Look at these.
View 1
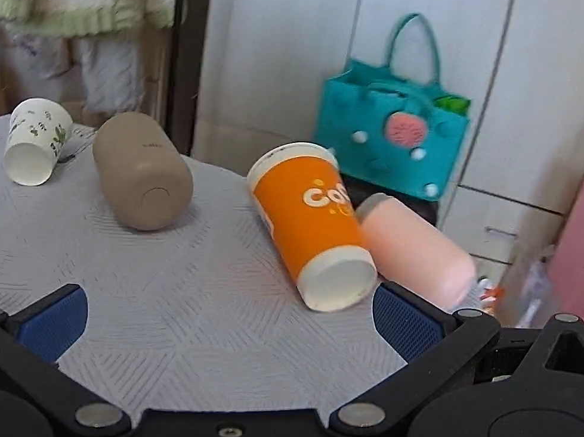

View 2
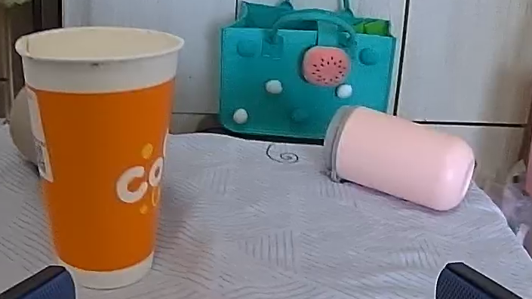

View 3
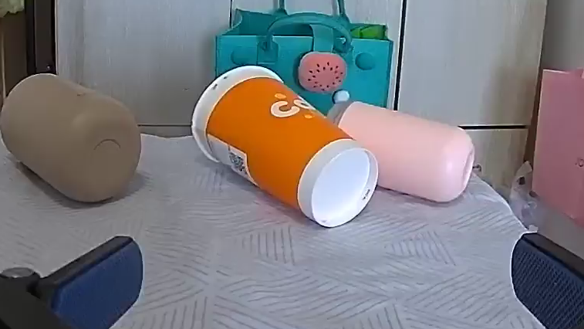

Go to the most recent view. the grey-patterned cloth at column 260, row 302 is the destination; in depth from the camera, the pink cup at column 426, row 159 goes closer
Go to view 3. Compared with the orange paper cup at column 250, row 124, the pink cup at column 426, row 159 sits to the right in the photo.
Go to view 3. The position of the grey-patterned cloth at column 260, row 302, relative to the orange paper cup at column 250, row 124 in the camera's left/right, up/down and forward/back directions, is 1.9 cm right, 9.1 cm down and 12.1 cm back.
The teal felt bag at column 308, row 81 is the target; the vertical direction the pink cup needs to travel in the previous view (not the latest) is up.
